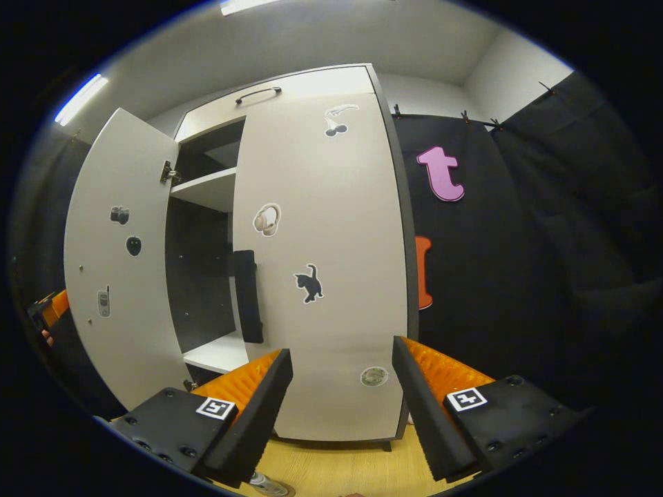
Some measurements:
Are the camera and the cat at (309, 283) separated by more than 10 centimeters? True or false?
True.
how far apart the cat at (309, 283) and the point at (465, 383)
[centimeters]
24.3 centimeters.
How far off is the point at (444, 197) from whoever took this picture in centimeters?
79.6 centimeters.
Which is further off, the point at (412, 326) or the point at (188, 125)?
The point at (188, 125).
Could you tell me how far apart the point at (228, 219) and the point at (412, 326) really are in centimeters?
68.7 centimeters.
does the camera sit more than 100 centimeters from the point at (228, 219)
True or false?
False.
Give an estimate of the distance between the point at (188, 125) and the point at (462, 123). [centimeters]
118.5 centimeters.
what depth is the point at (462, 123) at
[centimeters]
81.1 centimeters.
